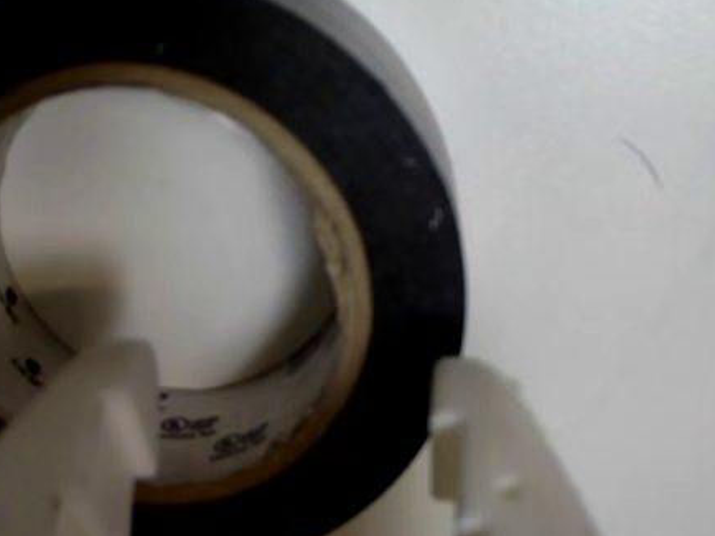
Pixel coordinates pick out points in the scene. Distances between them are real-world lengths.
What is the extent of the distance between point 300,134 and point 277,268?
4.8cm

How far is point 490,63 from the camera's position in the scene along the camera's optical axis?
0.364ft

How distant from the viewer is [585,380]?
0.433ft

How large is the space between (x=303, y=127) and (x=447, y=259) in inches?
1.72

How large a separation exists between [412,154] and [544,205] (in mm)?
52

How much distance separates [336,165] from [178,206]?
2.25 inches

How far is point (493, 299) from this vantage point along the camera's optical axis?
0.126 metres

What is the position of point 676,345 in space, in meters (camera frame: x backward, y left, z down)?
(-0.129, -0.103, 0.025)

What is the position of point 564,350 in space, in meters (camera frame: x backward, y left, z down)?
(-0.130, -0.067, 0.027)

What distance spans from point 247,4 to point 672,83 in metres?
0.113

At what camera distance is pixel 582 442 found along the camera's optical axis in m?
0.138

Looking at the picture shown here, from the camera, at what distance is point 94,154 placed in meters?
0.118

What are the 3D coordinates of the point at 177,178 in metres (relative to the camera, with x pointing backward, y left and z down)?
(-0.119, 0.052, -0.026)

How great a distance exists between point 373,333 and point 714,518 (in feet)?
0.515

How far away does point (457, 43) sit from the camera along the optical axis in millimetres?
110

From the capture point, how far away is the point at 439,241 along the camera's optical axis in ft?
0.308

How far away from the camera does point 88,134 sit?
116 mm

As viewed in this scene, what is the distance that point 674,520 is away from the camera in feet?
0.476
